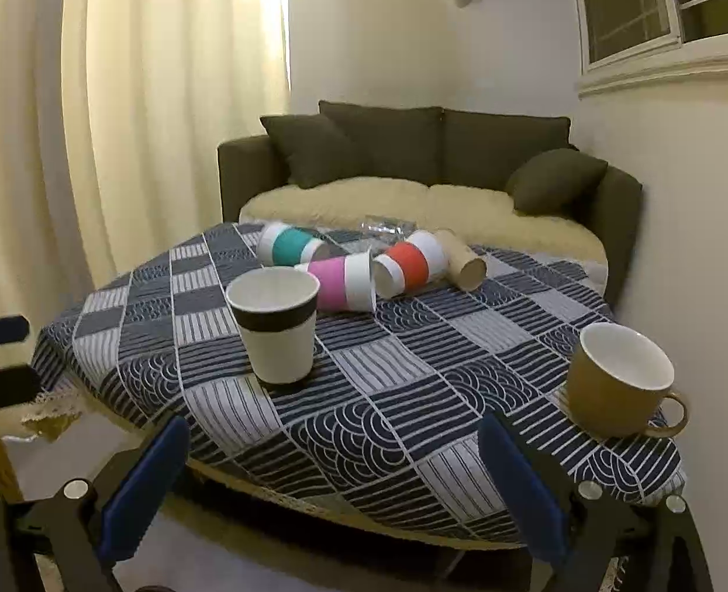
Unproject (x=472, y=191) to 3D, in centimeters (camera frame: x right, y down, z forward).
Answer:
(40.5, -38.6, 124.8)

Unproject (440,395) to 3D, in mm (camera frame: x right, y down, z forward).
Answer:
(68, 86, 302)

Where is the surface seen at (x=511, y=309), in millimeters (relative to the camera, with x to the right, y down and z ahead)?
(197, 15, 449)

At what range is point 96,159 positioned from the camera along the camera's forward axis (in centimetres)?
78.2

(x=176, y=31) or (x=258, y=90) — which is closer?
(x=176, y=31)

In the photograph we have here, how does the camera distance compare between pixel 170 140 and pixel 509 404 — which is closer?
pixel 509 404

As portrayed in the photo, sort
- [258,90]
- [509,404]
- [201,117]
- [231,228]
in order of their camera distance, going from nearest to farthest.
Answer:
[509,404]
[231,228]
[201,117]
[258,90]

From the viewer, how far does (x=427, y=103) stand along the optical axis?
145.0 cm

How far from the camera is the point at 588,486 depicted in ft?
0.219

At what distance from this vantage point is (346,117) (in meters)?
1.395

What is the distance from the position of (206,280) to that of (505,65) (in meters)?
1.527

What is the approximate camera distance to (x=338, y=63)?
4.828 feet

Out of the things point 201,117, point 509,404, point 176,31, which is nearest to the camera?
point 509,404

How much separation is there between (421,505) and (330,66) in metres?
1.797

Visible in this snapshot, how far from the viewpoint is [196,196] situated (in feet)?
4.102

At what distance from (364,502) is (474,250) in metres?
0.508

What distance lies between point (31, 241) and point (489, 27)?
1849 mm

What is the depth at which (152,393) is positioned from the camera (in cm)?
30.2

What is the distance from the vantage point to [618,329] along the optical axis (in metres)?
0.280

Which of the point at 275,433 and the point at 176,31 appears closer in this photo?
the point at 275,433

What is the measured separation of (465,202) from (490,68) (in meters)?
0.769

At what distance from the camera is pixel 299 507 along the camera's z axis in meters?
0.303

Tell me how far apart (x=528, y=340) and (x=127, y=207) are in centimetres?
114.5
